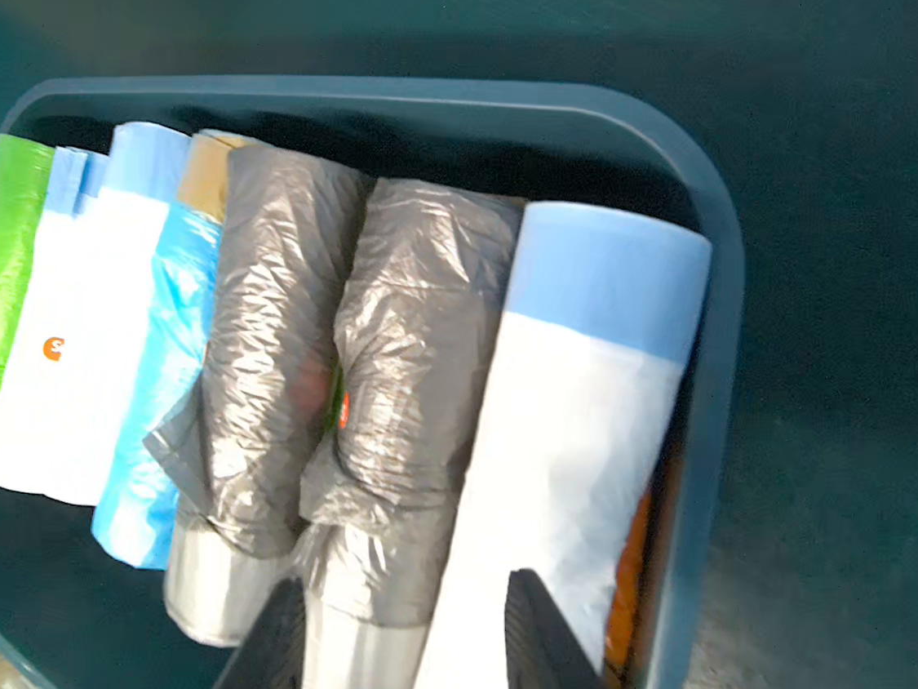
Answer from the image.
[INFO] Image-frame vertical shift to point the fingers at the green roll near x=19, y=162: up
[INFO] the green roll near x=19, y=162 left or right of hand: left
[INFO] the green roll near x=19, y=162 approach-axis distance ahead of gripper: 19.7 centimeters
